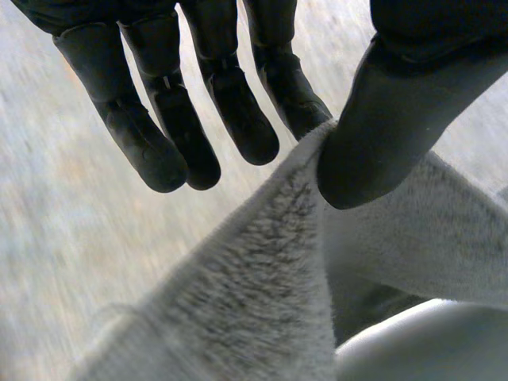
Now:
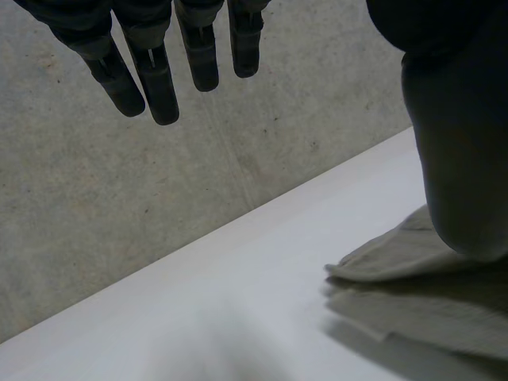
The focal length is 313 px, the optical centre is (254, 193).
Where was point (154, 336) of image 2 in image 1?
out of view
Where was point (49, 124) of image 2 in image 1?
hidden
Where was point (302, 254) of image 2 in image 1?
out of view
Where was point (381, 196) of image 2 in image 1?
out of view
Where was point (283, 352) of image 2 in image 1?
out of view
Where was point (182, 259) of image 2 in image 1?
out of view
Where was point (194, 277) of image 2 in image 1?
out of view
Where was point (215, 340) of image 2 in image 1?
out of view
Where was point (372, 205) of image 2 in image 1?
out of view
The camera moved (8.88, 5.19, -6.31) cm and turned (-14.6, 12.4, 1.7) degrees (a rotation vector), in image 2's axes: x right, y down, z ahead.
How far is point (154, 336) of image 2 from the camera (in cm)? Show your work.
Match in image 1: out of view, so can't triangulate
Depth ≈ 37.0 cm
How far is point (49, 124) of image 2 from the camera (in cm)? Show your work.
Match in image 1: hidden, so can't triangulate
Depth ≈ 54.2 cm
